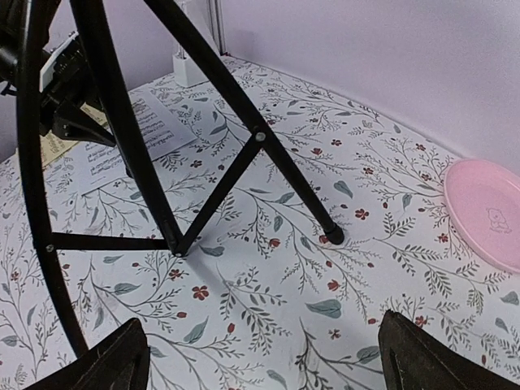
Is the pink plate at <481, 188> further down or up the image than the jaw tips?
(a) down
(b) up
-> b
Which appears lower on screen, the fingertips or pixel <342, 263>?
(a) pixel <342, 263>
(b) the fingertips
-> b
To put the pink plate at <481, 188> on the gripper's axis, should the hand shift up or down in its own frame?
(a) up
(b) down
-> b
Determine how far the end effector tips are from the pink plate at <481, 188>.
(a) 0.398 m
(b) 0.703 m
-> a
